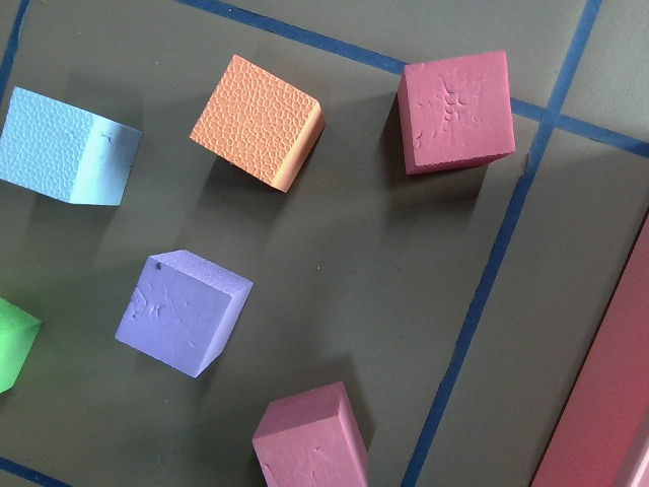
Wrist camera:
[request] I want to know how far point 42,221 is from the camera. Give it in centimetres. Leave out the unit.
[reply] 36.6
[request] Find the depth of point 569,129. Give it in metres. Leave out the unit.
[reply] 0.332
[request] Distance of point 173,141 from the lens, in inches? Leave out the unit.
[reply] 14.0
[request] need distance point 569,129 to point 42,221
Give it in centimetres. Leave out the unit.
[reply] 40.1
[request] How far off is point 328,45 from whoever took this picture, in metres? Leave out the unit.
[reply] 0.342
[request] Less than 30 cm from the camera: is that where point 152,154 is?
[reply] Nope
